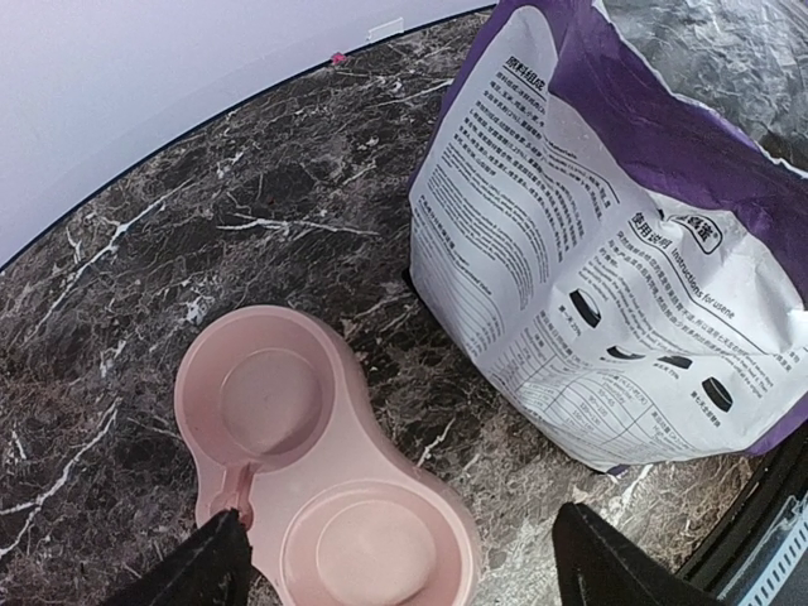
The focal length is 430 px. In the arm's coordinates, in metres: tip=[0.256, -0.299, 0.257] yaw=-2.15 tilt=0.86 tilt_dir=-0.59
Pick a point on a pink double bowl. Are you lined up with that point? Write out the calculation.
Pink double bowl: pixel (351, 527)
Where the gripper would land if it went straight down: (400, 507)
Offset right in the picture ≈ -0.038 m
Offset up in the picture ≈ -0.015 m
Picture right, in the arm's axes = (cos(yaw), sin(yaw)) = (cos(-2.15), sin(-2.15)) = (-0.547, -0.837)
Picture up, in the arm's axes = (-sin(yaw), cos(yaw)) = (0.837, -0.547)
Move = offset right · picture right + offset up · picture up = -0.038 · (-0.547, -0.837) + (-0.015) · (0.837, -0.547) = (0.008, 0.040) m
Target = tip + move = (0.256, -0.299) + (0.008, 0.040) = (0.264, -0.259) m
Length of the move = √(0.008² + 0.040²) = 0.041 m
Lined up (within 0.02 m)? 0.041 ≥ 0.02, so no
